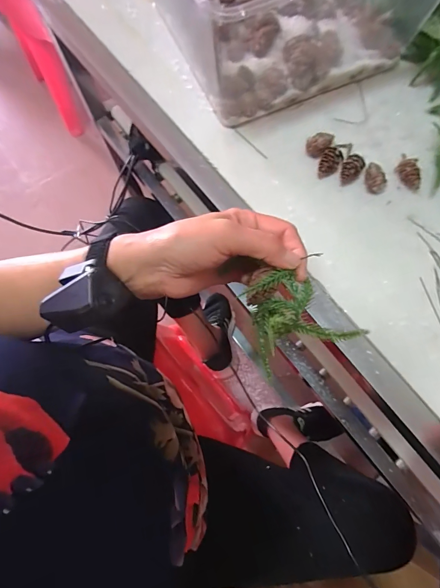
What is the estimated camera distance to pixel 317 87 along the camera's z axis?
40.2 cm

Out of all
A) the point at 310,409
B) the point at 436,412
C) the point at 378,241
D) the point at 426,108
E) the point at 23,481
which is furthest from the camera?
the point at 310,409

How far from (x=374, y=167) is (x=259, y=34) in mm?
217

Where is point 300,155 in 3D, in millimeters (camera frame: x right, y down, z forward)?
(97, -164, 391)

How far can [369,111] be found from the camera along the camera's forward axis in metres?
0.413

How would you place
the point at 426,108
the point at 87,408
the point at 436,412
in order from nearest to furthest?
the point at 87,408, the point at 436,412, the point at 426,108

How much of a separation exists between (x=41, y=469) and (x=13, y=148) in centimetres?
150.8

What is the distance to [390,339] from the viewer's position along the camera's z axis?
0.329m

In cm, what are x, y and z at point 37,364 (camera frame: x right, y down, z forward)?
(-13.8, 5.4, 25.3)

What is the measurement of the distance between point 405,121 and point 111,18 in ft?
1.361

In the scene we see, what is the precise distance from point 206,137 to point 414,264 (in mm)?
286

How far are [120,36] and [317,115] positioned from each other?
0.951 feet

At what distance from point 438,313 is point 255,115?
12.21 inches

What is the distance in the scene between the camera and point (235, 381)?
1059 millimetres

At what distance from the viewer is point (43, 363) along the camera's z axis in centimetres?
25.8

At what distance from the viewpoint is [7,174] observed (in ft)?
4.343

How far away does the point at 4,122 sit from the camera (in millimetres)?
1355

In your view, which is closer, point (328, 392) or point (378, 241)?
point (378, 241)

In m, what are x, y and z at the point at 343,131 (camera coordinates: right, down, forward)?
(0.152, -0.198, 0.401)

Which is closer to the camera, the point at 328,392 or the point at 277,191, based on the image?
the point at 277,191

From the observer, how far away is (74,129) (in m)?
1.424

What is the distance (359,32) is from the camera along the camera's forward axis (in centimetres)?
41.7

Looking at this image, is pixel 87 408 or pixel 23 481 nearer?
pixel 23 481
